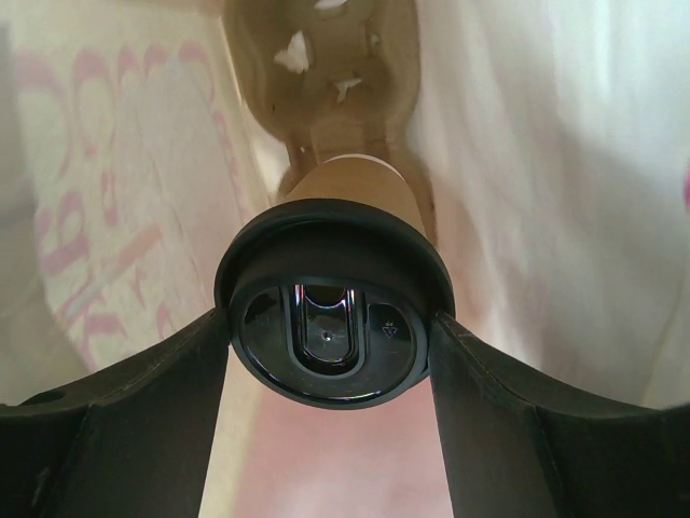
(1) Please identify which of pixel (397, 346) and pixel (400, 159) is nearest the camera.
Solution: pixel (397, 346)
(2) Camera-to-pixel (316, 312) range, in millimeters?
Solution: 138 millimeters
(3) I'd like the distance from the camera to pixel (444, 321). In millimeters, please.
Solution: 125 millimeters
